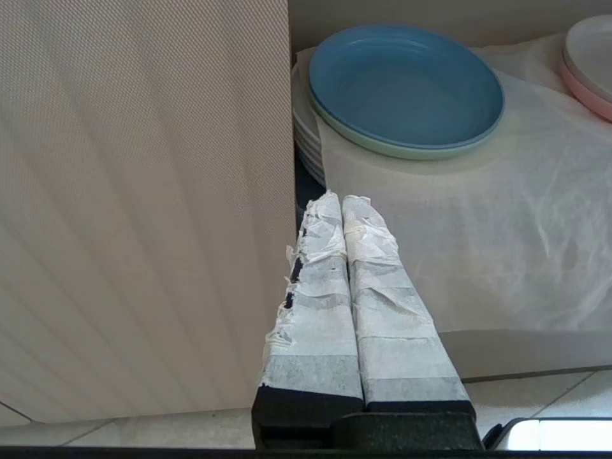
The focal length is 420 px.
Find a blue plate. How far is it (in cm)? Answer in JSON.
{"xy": [404, 85], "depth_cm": 43.1}
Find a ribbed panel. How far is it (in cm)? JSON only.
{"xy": [88, 191], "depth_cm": 27.5}
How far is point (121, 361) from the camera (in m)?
0.479
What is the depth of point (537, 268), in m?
0.404
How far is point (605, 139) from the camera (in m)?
0.390
